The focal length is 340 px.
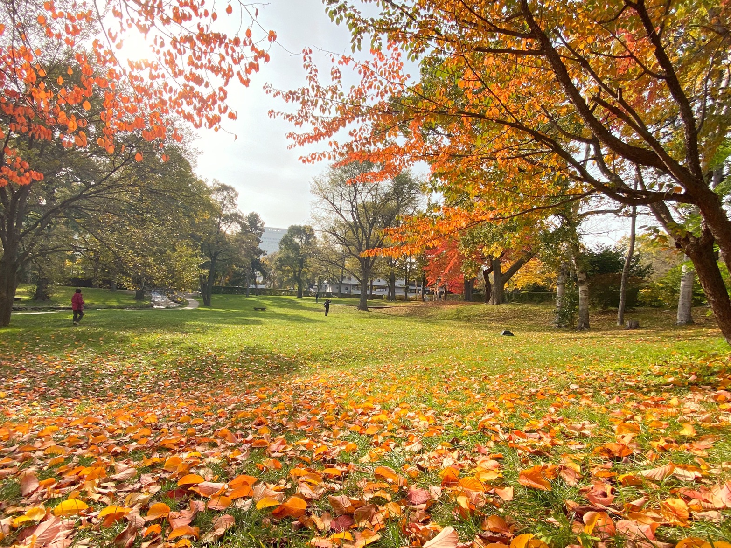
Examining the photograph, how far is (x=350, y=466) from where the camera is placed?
2.33 metres

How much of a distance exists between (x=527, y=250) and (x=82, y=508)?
2086 centimetres

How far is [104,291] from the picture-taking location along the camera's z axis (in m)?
35.9

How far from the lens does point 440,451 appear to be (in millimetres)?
2502

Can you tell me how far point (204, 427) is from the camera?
3435mm

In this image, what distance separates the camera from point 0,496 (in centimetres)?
185

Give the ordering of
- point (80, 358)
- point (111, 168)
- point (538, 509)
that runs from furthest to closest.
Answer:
1. point (111, 168)
2. point (80, 358)
3. point (538, 509)

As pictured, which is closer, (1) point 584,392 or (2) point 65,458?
(2) point 65,458

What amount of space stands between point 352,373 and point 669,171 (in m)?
5.55

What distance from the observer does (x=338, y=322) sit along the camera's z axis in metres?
19.8

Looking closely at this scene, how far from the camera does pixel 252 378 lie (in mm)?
6725

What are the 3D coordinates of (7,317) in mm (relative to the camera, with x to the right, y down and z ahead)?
(-13411, 1662, 11650)

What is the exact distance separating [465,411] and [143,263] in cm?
1429

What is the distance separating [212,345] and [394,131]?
28.9ft

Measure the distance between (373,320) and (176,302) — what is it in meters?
21.1

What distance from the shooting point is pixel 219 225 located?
117 ft

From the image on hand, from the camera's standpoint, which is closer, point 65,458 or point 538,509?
point 538,509

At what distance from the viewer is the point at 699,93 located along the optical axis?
8.31 meters

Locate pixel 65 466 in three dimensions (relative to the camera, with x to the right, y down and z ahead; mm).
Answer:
(-2261, 1450, 2313)

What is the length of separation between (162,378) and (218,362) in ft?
5.48

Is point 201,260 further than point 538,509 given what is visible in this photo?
Yes

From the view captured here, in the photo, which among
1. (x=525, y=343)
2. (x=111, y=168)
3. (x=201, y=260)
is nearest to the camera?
(x=525, y=343)

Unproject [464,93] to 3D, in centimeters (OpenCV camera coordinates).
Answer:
(138, -254, 507)
